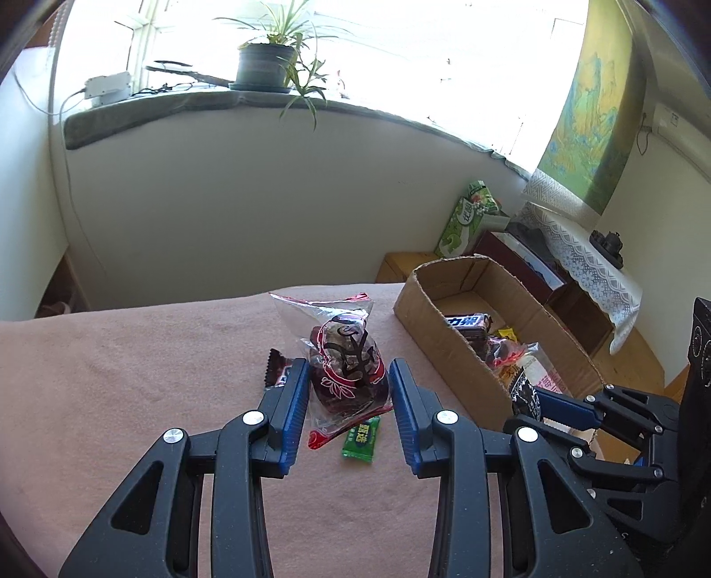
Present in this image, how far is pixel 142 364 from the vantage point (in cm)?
18.3

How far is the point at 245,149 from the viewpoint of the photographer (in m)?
0.486

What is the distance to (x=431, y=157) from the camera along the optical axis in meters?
0.683

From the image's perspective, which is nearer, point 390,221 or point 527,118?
point 390,221

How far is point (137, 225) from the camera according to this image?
1.545ft

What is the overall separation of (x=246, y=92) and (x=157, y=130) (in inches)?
7.65

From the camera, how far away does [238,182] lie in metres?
0.532

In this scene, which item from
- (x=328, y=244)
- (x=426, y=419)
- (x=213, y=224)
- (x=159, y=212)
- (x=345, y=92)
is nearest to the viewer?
(x=426, y=419)

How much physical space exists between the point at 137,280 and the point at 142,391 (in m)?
0.563

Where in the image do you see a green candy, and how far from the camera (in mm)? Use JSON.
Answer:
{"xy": [362, 438], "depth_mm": 190}

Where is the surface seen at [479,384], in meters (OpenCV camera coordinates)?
(0.110, 0.076, 0.207)

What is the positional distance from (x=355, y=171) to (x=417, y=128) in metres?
0.207

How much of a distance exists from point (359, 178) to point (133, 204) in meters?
0.554

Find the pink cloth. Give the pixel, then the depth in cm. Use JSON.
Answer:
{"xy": [133, 378], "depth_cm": 17.1}

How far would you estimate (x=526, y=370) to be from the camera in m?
0.222

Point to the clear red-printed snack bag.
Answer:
(347, 369)

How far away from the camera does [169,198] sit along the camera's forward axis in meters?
0.474

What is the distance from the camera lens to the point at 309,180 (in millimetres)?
603

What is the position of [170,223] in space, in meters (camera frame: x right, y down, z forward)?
(-0.413, -0.164, 0.515)

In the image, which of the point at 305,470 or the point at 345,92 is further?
the point at 345,92
